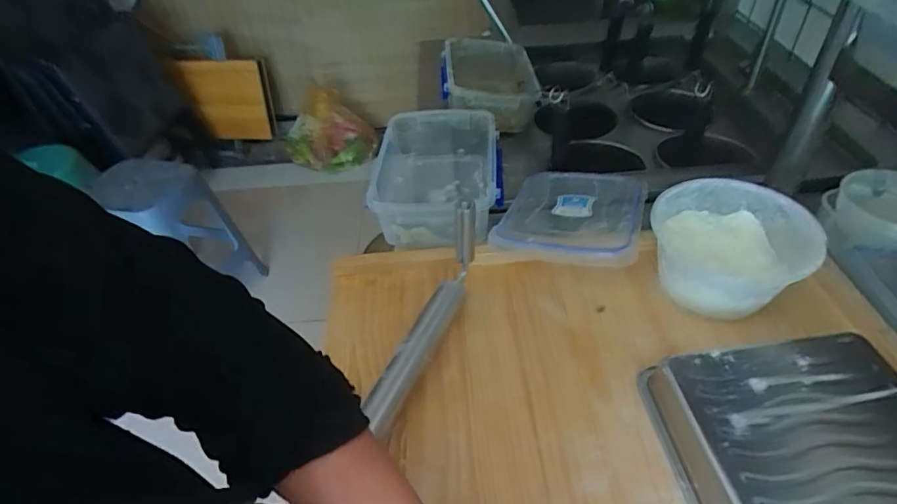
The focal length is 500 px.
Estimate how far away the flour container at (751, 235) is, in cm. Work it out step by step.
Endpoints: (656, 246), (827, 246)
Actual size ≈ 19.3 cm
Size in pixels = 827 − 656 = 171 px
Depth = focal length × actual size ÷ size in pixels = 500 × 19.3 ÷ 171 = 56.4 cm
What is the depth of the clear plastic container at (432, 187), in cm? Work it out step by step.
Endpoints: (432, 109), (432, 248)
Actual size ≈ 21.6 cm
Size in pixels = 248 − 109 = 139 px
Depth = focal length × actual size ÷ size in pixels = 500 × 21.6 ÷ 139 = 77.7 cm
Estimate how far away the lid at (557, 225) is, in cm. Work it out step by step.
Endpoints: (488, 235), (637, 250)
Actual size ≈ 20.8 cm
Size in pixels = √((637 − 488)² + (250 − 235)²) = 150 px
Depth = focal length × actual size ÷ size in pixels = 500 × 20.8 ÷ 150 = 69.3 cm
